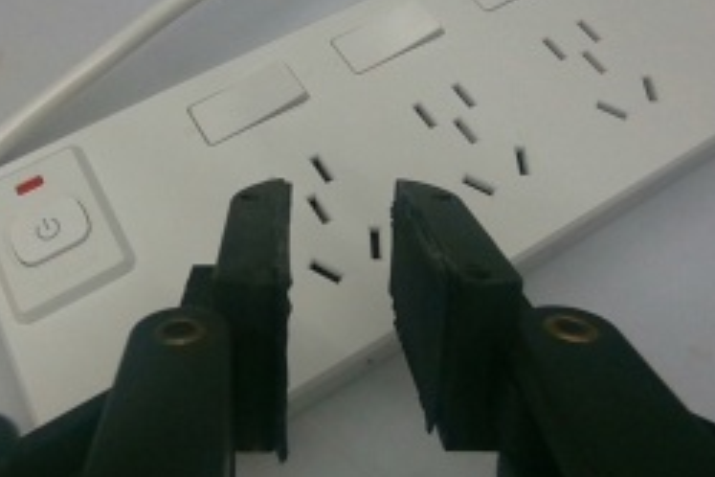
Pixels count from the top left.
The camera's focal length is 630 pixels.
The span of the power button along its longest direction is 1.8 centimeters.
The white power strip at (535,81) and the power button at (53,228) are 12.9 centimeters apart.
